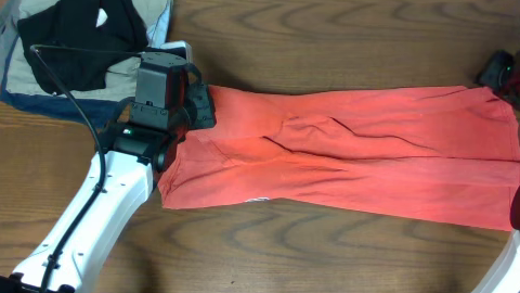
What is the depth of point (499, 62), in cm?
84.8
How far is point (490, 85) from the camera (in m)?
0.853
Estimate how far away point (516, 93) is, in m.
0.809
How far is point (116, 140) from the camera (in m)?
0.568
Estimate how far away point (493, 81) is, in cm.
85.1
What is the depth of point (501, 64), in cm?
84.8
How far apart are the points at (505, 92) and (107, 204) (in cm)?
68.7
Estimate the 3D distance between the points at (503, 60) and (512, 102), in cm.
7.5
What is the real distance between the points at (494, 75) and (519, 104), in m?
0.065
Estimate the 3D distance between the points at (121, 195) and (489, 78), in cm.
66.2
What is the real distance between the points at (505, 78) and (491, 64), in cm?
5.1
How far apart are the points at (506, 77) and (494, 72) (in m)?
0.048
